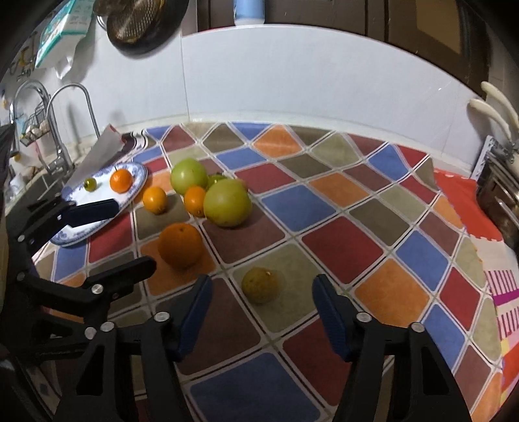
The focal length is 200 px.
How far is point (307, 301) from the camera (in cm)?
15.3
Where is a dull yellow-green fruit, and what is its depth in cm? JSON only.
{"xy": [260, 284], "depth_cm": 14.1}
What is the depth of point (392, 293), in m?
0.151
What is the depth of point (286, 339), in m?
0.131
